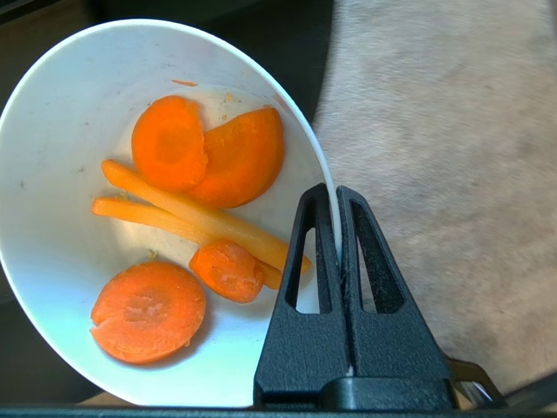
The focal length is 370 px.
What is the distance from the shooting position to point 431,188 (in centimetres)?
74.4

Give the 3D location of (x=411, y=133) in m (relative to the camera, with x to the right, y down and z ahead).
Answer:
(0.267, -0.152, 0.733)

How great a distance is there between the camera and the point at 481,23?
68.7cm

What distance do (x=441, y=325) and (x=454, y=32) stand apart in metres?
0.605

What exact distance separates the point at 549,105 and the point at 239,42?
67.5cm

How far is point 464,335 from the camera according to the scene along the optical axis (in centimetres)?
79.2

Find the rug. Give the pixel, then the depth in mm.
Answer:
(451, 174), 734 mm

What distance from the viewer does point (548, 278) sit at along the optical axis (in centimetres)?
74.9

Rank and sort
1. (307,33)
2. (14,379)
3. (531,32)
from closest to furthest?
(307,33), (14,379), (531,32)

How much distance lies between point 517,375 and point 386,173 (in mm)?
543

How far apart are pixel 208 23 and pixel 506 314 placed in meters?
0.812

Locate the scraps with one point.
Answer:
(191, 221)

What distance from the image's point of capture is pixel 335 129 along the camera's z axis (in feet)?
2.471

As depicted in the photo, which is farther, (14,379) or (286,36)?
(14,379)

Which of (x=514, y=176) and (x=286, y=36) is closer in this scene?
(x=286, y=36)

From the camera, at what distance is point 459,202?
0.741 m

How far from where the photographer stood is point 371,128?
0.743m

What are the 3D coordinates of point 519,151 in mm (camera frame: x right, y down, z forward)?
(483, -115, 711)

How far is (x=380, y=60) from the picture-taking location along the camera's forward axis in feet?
2.364
